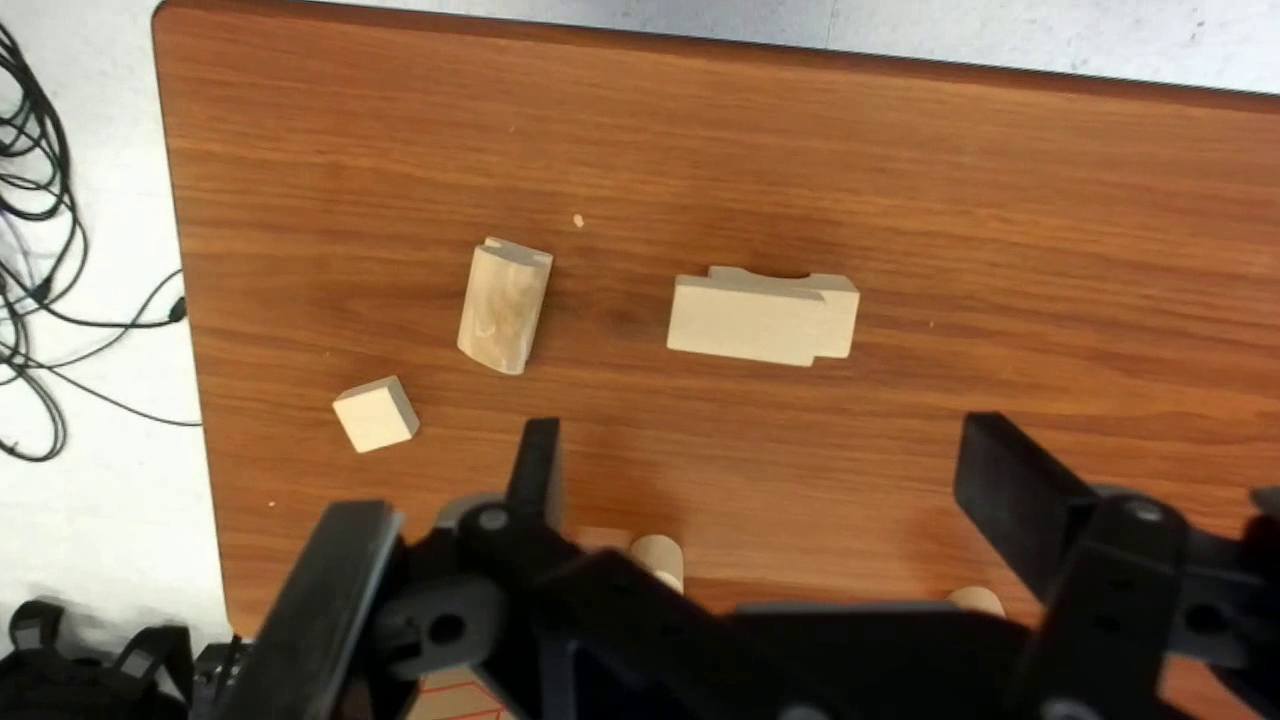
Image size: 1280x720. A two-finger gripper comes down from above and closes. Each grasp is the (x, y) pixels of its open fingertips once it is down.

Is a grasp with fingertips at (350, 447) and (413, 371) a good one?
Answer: Yes

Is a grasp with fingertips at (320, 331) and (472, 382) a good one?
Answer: No

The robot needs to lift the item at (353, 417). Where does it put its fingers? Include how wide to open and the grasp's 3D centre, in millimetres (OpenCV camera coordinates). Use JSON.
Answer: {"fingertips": [[334, 424], [427, 396]], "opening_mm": 54, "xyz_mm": [-133, 24, 374]}

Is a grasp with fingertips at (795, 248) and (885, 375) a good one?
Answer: No

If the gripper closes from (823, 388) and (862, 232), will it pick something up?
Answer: Yes

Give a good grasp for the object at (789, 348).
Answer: [[701, 376], [822, 227]]

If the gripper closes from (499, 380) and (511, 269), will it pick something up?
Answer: No

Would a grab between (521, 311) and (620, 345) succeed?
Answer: No

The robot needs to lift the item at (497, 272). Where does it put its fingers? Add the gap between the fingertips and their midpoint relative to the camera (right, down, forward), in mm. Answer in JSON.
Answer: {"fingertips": [[453, 285], [564, 316]], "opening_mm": 54, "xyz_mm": [-62, -29, 342]}

